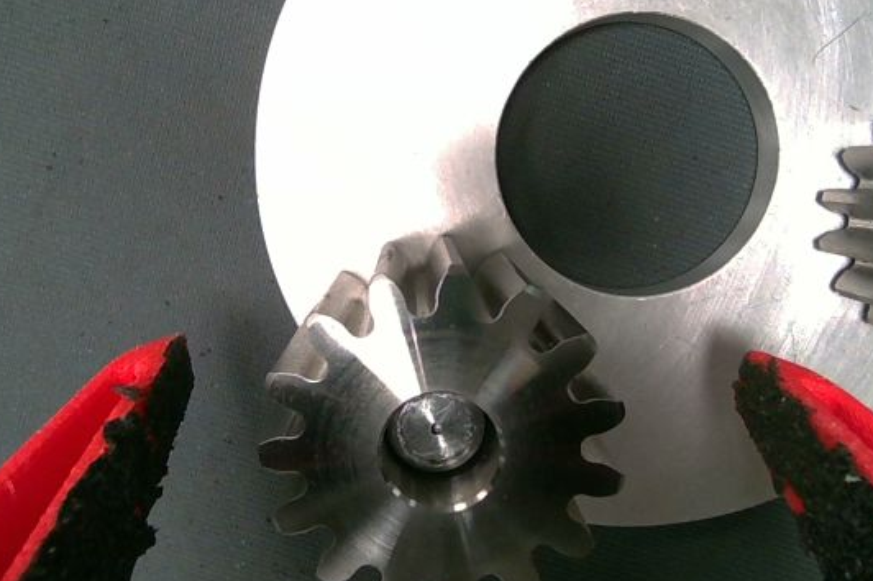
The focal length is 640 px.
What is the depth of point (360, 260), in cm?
11.9
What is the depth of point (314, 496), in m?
0.087
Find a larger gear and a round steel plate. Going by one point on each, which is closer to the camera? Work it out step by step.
Larger gear: pixel (438, 442), depth ≈ 8.9 cm
Round steel plate: pixel (365, 138), depth ≈ 11.7 cm
Comparison: 8.9 < 11.7
Closer to the camera: larger gear
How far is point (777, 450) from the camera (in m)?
0.086
